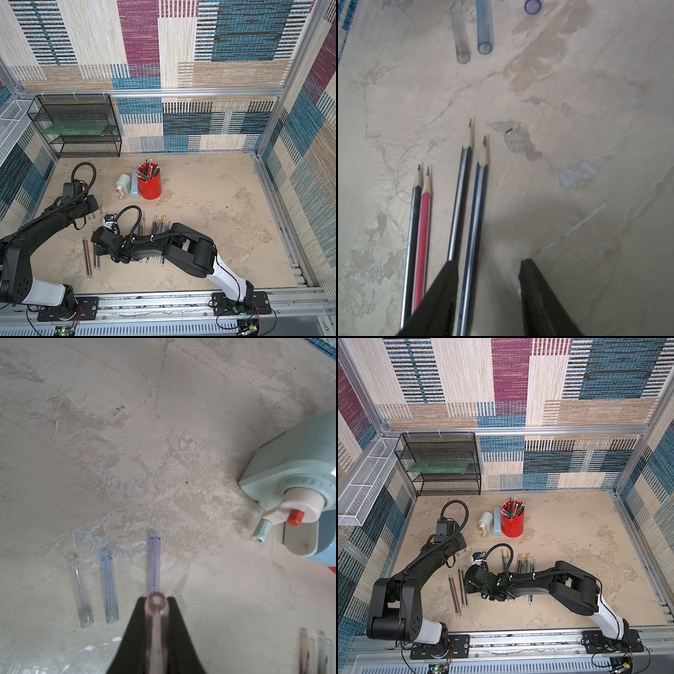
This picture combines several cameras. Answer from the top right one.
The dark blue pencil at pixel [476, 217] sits 3.2 cm from the gripper's fingertips.
